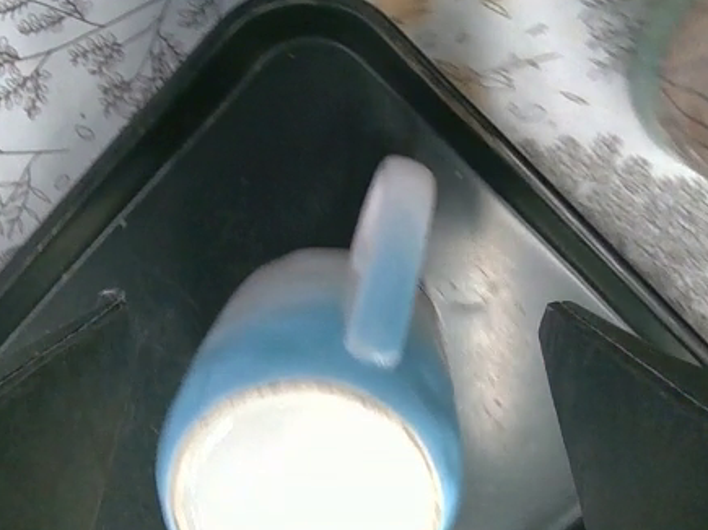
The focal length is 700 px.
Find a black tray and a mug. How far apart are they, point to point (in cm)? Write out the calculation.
Black tray: pixel (227, 184), depth ≈ 25.0 cm
Mug: pixel (308, 441), depth ≈ 17.3 cm
Gap across the image ≈ 7.6 cm
Depth gap = 25.0 - 17.3 = 7.7 cm
Distance = √(gap across the image² + depth gap²) = √(7.6² + 7.7²) = 10.8 cm
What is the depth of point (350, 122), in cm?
24.3
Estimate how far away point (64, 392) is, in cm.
11.0
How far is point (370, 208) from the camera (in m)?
0.200
